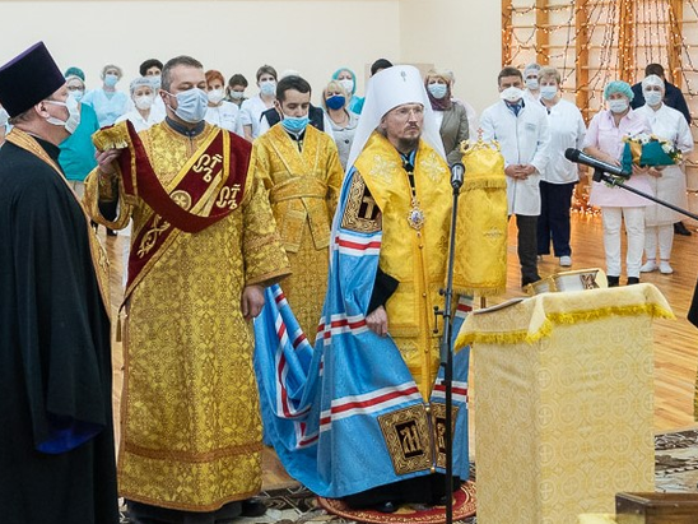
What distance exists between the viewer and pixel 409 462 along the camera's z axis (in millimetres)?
5353

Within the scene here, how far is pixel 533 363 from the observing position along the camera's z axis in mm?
3930

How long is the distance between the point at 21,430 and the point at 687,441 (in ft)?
11.9

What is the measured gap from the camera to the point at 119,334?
5.29 meters

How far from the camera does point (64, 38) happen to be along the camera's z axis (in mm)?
18140

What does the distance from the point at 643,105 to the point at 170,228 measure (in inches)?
324

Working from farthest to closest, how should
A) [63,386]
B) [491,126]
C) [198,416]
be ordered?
[491,126] → [198,416] → [63,386]

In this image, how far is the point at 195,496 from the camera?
5.06 m

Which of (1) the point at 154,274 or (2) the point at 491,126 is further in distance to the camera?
(2) the point at 491,126

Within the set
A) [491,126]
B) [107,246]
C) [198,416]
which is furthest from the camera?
[107,246]

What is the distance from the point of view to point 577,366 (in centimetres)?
399

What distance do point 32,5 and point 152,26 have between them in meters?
1.77

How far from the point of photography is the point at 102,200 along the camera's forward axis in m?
4.98

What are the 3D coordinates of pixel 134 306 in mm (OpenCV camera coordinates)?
(-869, 180, 5122)

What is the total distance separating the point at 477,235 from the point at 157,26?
1434cm

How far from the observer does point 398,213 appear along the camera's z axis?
5313 millimetres

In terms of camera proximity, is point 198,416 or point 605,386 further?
point 198,416

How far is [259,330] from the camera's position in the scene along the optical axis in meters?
6.44

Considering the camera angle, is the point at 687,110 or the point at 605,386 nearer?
the point at 605,386

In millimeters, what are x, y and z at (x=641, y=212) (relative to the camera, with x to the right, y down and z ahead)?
(2455, -417, 10643)

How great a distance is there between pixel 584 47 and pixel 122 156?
11808 millimetres

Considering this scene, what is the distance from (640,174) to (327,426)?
6025 millimetres

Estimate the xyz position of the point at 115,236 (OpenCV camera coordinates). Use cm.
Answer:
(-264, -29, 1429)
